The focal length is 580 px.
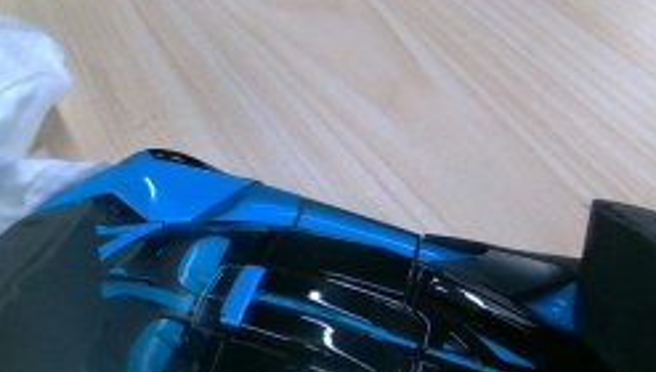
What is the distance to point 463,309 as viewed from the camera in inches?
3.77

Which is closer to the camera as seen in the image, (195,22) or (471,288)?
(471,288)

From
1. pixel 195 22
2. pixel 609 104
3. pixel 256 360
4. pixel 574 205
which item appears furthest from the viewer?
pixel 195 22

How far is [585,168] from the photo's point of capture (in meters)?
0.161

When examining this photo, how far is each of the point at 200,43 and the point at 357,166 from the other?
75 mm

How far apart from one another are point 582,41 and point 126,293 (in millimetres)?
168

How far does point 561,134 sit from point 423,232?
0.055 meters

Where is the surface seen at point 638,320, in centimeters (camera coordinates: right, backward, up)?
(4.1, -7.9, -1.8)

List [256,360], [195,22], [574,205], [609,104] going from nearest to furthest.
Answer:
[256,360]
[574,205]
[609,104]
[195,22]

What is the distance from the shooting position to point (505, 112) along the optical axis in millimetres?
175

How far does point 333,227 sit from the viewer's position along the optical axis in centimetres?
11.5

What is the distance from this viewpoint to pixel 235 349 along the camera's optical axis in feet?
0.288

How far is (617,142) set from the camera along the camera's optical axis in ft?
0.550

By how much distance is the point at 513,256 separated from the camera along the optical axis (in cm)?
10.9

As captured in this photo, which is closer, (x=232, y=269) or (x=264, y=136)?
(x=232, y=269)

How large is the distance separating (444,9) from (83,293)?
168 mm

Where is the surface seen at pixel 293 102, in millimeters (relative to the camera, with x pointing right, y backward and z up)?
(-11, -175, 25)

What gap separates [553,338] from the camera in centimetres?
9.2

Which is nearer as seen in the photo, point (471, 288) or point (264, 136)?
point (471, 288)

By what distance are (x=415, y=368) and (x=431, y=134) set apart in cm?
9.3

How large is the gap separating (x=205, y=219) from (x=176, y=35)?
0.336 ft

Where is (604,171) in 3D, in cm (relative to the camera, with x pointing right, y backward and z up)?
(7.4, -16.1, 0.4)

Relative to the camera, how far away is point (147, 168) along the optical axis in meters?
0.122
